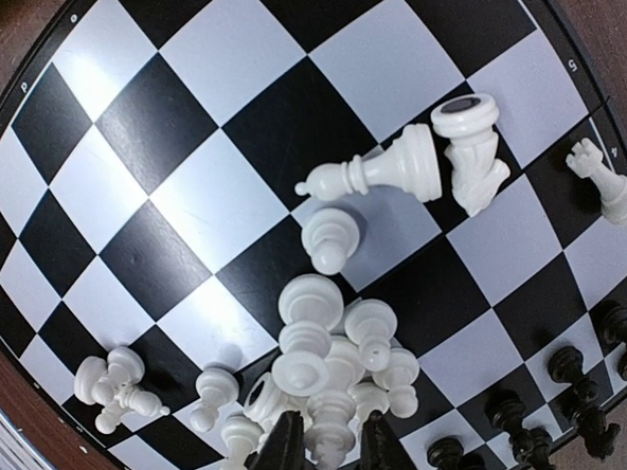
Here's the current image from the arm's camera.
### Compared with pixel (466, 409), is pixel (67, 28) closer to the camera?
yes

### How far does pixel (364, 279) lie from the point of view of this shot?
10.6 centimetres

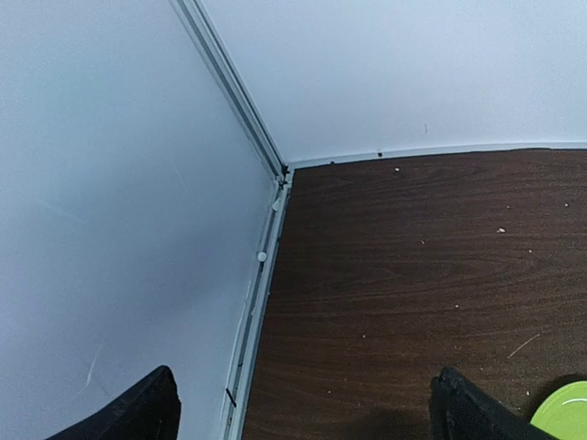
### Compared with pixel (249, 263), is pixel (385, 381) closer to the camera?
yes

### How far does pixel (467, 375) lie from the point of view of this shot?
31.0 centimetres

